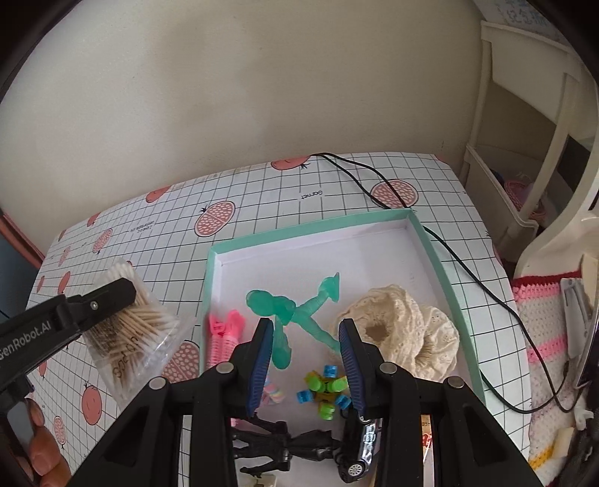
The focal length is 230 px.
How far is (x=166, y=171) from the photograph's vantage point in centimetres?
43.8

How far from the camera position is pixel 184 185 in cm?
39.2

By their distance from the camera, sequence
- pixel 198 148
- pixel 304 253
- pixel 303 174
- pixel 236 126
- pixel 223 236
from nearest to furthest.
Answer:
1. pixel 304 253
2. pixel 223 236
3. pixel 303 174
4. pixel 236 126
5. pixel 198 148

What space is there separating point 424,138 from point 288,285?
38.6cm

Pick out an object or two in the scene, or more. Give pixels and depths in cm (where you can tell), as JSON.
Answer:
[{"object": "cloth", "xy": [261, 194], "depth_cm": 32.7}, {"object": "pink clip", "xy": [227, 335], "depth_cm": 19.0}, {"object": "lace ring", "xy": [405, 329]}, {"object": "teal box", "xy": [445, 285], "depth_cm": 18.2}]

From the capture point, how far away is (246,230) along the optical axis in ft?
0.960

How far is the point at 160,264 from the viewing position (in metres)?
0.289

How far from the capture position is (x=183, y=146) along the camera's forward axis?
15.44 inches

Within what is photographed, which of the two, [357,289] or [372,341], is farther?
[357,289]

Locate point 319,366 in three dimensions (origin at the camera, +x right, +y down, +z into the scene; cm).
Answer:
(1.4, 9.0, 18.7)

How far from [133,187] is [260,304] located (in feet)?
1.932

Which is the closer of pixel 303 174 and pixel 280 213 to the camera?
pixel 280 213

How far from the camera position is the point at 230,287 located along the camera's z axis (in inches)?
9.63

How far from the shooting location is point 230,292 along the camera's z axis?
0.793ft

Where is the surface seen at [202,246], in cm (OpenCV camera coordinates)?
(-13.7, -2.4, 29.2)

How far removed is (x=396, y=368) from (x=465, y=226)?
256 millimetres

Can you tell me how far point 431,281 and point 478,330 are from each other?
0.075 metres

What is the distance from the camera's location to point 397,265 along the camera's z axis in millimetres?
227
